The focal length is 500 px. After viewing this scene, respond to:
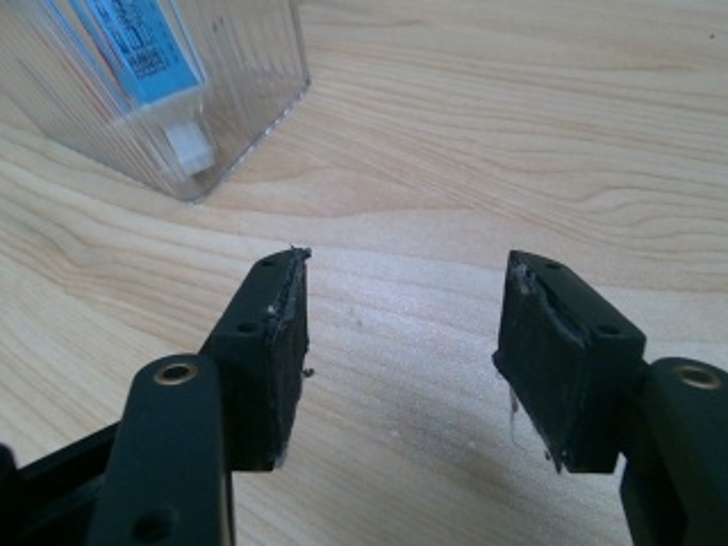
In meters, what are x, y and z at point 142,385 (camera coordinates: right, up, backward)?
(-0.031, -0.016, -0.068)

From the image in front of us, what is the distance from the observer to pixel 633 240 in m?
0.153

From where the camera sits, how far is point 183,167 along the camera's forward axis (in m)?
0.172

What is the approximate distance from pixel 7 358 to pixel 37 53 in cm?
9.7

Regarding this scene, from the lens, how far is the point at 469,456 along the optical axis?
0.416 ft

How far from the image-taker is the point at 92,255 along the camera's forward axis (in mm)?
179

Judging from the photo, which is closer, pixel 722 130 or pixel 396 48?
pixel 722 130

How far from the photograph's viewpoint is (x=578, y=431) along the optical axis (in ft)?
0.254

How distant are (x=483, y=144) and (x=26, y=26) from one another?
147 millimetres

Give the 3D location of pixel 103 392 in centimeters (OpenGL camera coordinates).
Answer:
(-7.9, -3.6, -14.9)

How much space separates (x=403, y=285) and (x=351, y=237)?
0.086 ft

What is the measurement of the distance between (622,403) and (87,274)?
0.562 ft

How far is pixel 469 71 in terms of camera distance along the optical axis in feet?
0.675

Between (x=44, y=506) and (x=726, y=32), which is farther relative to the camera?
(x=726, y=32)

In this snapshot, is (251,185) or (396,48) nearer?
(251,185)

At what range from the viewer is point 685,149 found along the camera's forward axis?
0.170 meters

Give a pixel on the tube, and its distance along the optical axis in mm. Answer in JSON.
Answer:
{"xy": [139, 44], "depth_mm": 136}

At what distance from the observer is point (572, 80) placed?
19.5 cm
